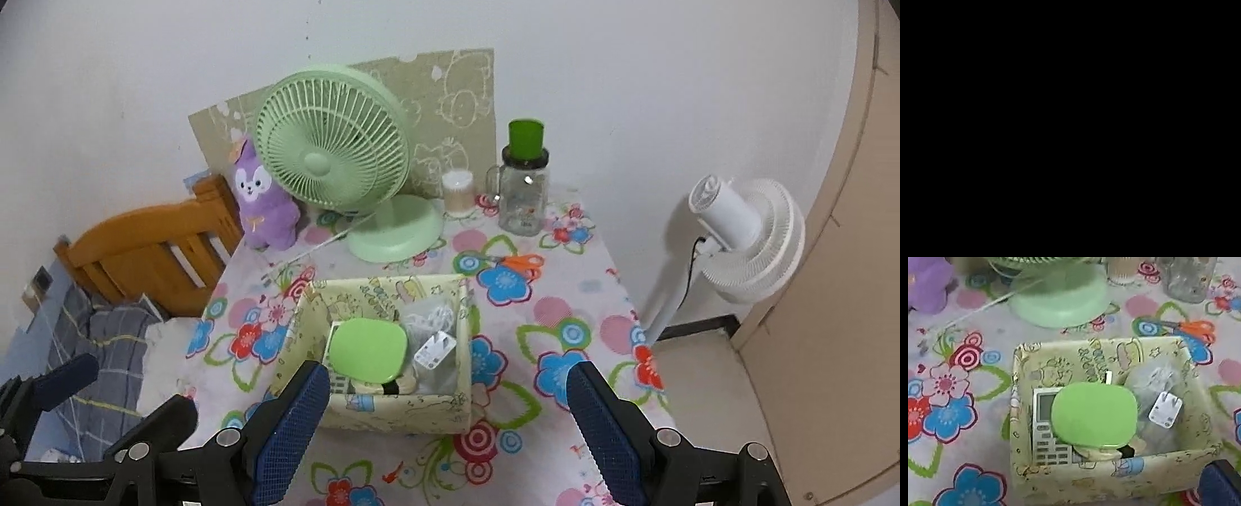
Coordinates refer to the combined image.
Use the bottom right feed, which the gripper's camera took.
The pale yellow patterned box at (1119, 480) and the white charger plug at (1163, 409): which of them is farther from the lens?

The more distant is the white charger plug.

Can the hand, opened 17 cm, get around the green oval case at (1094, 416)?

yes

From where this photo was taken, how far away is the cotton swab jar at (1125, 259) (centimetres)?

Approximately 58.9 cm.

